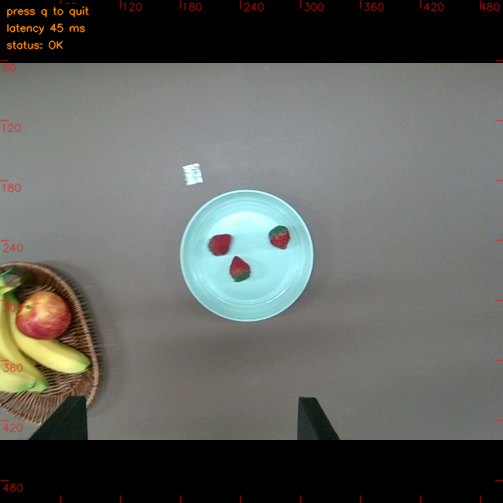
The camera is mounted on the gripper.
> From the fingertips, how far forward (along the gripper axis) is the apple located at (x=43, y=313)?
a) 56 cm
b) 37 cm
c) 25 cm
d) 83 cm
b) 37 cm
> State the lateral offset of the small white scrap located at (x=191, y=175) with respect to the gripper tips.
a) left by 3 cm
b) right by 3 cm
a) left by 3 cm
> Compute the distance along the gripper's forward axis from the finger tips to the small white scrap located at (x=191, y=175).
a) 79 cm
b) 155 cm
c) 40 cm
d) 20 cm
c) 40 cm
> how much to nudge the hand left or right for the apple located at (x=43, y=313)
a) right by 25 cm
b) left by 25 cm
b) left by 25 cm
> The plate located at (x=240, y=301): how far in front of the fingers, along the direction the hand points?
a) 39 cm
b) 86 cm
a) 39 cm
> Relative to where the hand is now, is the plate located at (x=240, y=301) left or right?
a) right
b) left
a) right
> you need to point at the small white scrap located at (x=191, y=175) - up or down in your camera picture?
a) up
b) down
a) up
